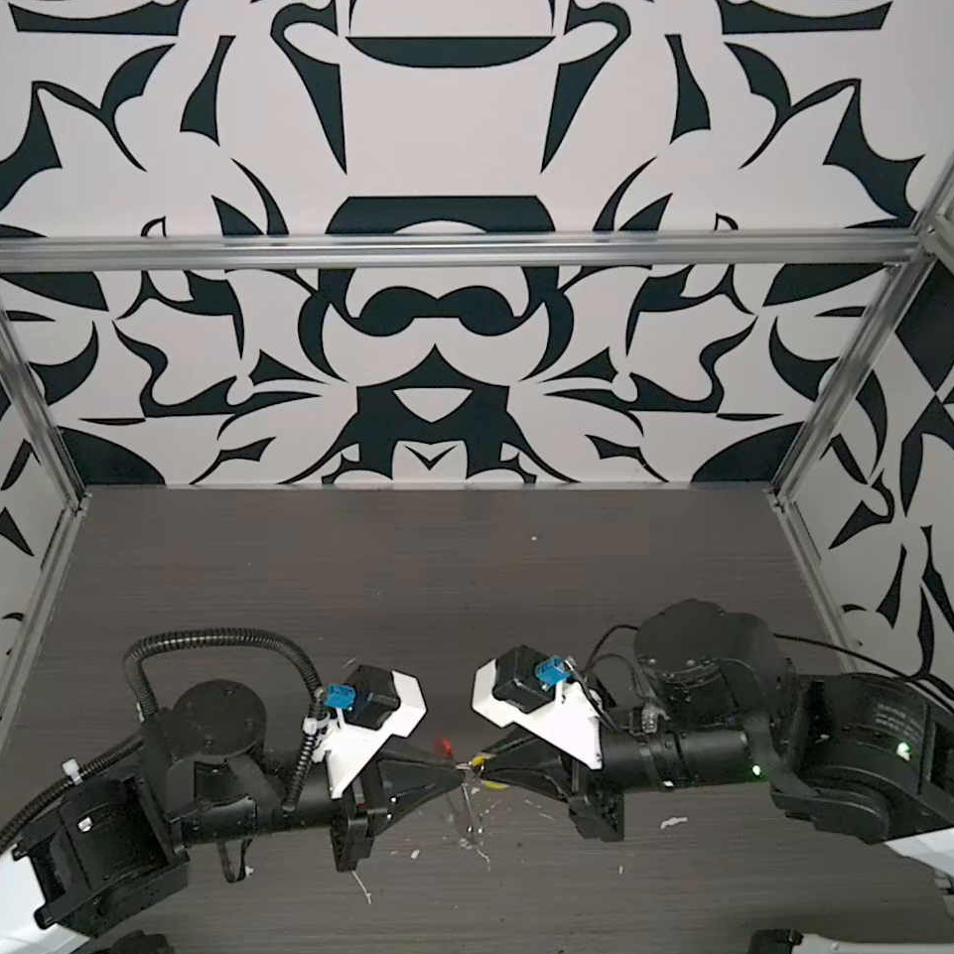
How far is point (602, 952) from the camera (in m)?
0.793
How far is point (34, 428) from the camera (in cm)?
115.1
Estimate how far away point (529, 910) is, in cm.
81.9
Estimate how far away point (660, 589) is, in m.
1.126
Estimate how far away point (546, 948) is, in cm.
79.6
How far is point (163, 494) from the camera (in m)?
1.270
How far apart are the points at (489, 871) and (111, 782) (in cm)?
50.8
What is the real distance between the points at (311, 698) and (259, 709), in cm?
3.3
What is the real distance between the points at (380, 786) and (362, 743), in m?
0.049
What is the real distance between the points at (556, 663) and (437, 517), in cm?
79.5
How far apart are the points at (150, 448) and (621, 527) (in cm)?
77.5
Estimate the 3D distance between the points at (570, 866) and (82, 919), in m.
0.571
